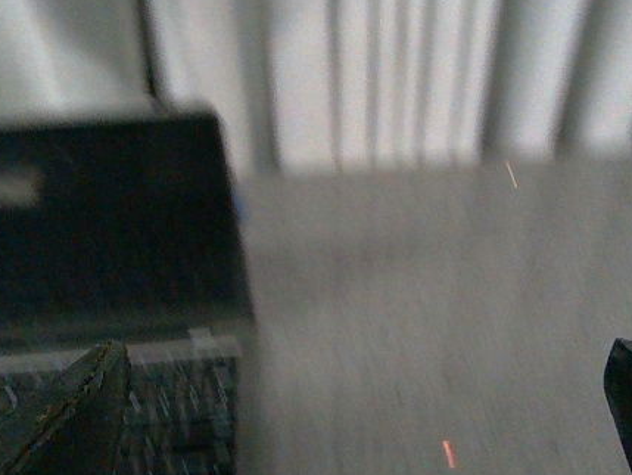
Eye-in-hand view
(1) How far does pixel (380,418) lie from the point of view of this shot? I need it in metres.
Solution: 0.376 metres
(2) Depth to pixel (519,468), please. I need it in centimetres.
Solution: 34.7 centimetres
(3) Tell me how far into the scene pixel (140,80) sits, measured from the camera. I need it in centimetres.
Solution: 61.1 centimetres
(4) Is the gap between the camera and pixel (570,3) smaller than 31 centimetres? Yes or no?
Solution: no
